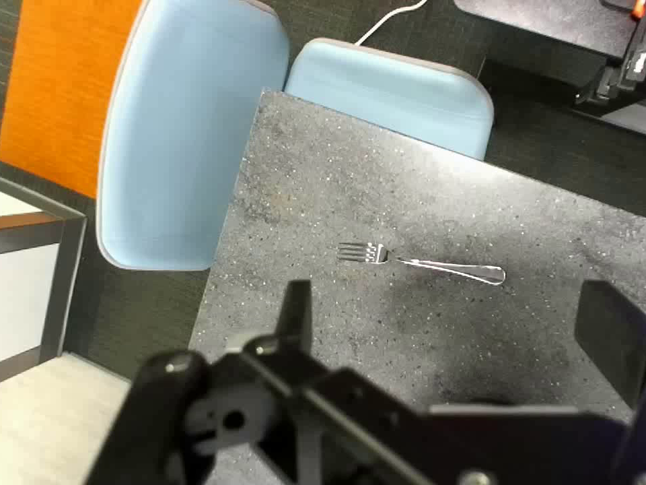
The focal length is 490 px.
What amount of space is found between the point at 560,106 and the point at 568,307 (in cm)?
108.2

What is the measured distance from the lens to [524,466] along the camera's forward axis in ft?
0.265

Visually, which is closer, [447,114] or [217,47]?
[217,47]

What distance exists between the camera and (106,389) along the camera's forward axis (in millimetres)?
1956

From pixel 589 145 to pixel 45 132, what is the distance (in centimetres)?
184.8

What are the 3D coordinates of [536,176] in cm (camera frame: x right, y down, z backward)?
(66.4, -20.6, -150.2)

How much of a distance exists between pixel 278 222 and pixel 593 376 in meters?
0.422

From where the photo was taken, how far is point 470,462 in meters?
0.072

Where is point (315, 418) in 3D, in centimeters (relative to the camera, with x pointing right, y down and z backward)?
(-0.1, 3.2, -9.0)

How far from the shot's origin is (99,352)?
2027 millimetres

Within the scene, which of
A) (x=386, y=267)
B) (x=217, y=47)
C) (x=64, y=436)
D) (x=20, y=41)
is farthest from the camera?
(x=64, y=436)

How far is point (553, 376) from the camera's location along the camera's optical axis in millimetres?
564

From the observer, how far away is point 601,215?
0.528m

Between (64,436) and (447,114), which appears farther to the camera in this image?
(64,436)

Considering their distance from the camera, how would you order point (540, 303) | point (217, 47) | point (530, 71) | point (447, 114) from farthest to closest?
point (530, 71), point (447, 114), point (217, 47), point (540, 303)

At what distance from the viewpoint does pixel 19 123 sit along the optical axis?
6.136 ft

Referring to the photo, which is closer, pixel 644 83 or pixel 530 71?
pixel 644 83

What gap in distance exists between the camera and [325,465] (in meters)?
0.101

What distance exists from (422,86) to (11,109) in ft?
5.371

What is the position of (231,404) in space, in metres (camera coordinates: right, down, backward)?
(-0.021, 0.037, -0.113)

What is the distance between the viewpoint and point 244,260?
26.55 inches

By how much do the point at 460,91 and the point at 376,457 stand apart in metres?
0.921

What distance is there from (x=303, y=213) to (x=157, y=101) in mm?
320
